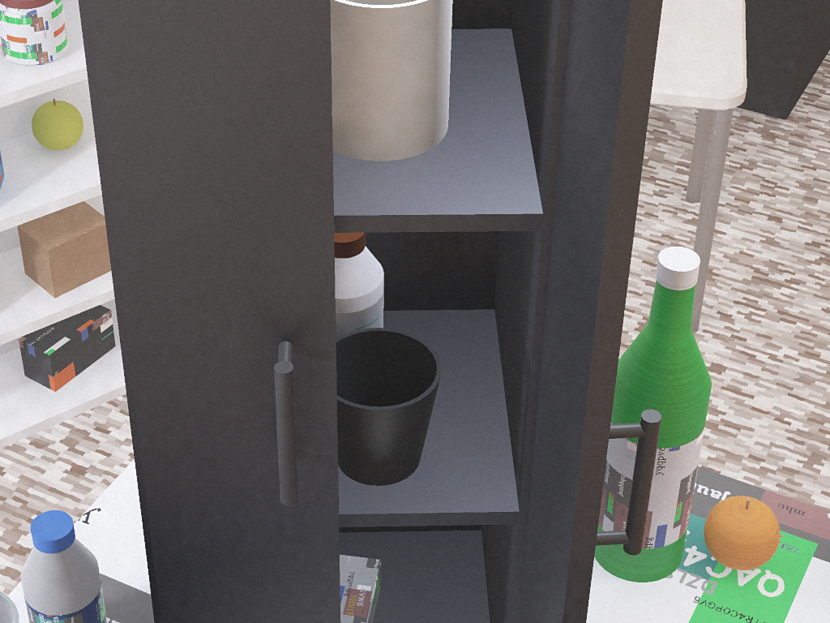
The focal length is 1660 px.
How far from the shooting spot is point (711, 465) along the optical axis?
8.226ft

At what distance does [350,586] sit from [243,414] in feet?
1.127

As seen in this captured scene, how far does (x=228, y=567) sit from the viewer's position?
1.070 metres

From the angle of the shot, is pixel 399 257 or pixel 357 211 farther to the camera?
pixel 399 257

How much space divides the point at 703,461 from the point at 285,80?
5.826 ft

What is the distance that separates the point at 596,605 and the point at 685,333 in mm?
252

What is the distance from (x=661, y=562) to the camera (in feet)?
4.401

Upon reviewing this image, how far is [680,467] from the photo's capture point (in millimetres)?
1277

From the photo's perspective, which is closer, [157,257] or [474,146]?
[157,257]

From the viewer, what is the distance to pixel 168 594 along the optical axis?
1.083m

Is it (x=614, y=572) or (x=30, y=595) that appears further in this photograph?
(x=614, y=572)

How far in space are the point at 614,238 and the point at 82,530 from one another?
2.431 feet

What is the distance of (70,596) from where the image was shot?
118.6cm

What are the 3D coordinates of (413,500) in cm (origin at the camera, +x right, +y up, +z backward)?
(-0.1, -12.2, -107.6)

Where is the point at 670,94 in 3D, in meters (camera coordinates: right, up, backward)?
(0.381, 0.323, -2.472)

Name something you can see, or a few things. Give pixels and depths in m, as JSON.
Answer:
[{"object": "mug", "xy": [390, 76], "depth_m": 0.926}]

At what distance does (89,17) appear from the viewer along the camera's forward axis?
81.9 centimetres

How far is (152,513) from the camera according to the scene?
1.037 meters
